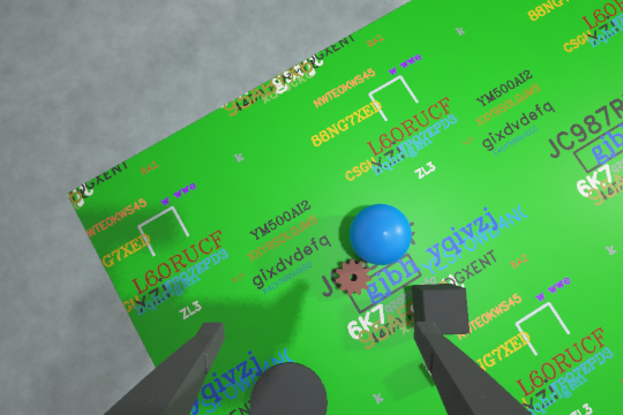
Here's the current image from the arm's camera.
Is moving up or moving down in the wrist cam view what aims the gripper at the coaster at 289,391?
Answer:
down
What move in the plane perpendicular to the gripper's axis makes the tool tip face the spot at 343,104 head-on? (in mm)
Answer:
29 to the right, 135 up
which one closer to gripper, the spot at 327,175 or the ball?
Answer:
ball
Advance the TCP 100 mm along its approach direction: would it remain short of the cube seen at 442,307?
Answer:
yes
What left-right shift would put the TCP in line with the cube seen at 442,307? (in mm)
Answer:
124 to the right
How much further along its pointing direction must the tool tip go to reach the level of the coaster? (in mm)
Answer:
178
